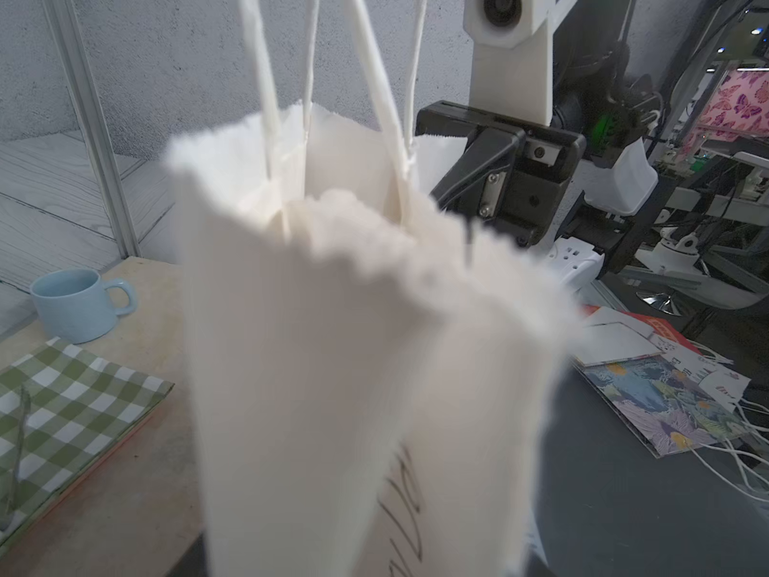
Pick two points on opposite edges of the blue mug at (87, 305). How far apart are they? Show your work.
Physical span: about 11.4 cm
Edge pixels: (74, 269), (99, 336)
Apparent span = sqrt((99 - 74)^2 + (336 - 269)^2) = 72 px
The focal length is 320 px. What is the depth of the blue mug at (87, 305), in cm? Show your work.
Distance = focal length * physical span / apparent span = 320 * 11.4 / 72 = 50.7 cm
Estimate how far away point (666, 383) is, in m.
0.59
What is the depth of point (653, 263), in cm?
105.6
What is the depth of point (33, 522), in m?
0.32
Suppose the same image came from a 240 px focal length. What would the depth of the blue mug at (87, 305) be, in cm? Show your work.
Distance = focal length * physical span / apparent span = 240 * 11.4 / 72 = 38.0 cm
